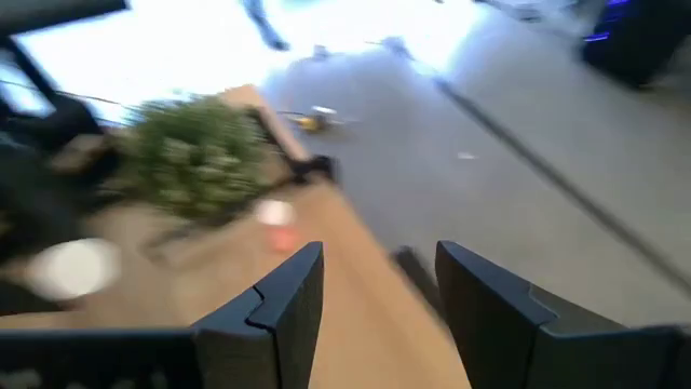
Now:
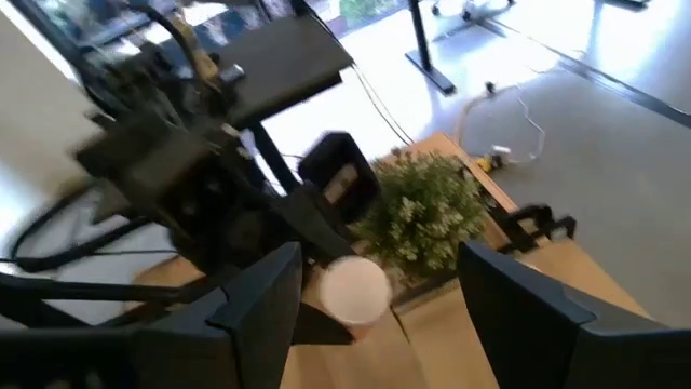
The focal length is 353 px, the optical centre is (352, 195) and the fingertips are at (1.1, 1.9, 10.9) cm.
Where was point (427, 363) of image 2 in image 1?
[189, 300]
